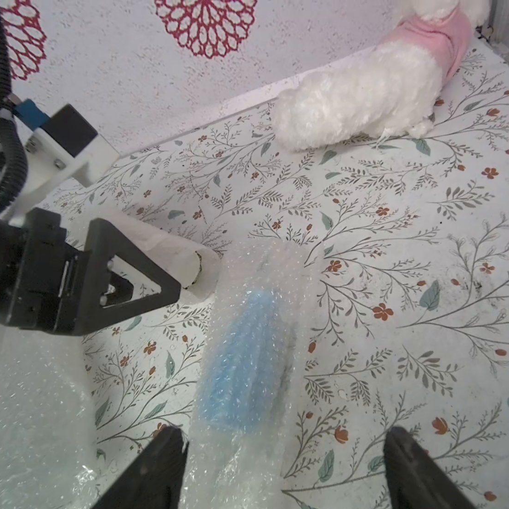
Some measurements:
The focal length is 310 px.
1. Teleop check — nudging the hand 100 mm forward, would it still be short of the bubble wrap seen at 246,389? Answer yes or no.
yes
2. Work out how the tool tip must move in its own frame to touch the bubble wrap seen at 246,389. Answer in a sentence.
In the end effector's own frame, reaching the bubble wrap seen at 246,389 takes a move of 36 mm to the left, 127 mm down and 143 mm forward.
